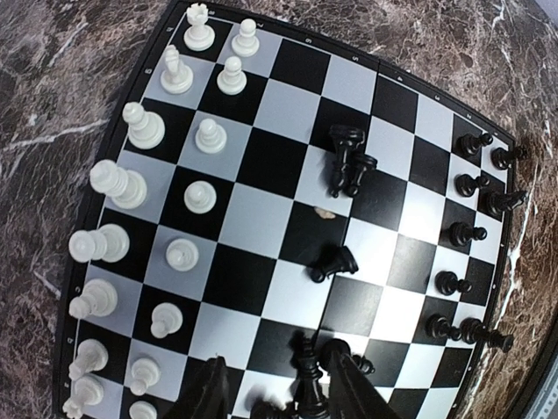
[request] Need depth of the spot at (113,322) from the camera. I need it in inches.
[reply] 5.3 in.
[request] depth from camera for the spot at (100,267)
I need it in inches.
[reply] 5.3 in.
[request] The spot at (364,16) is how far from the camera in inches?
[reply] 7.7 in.
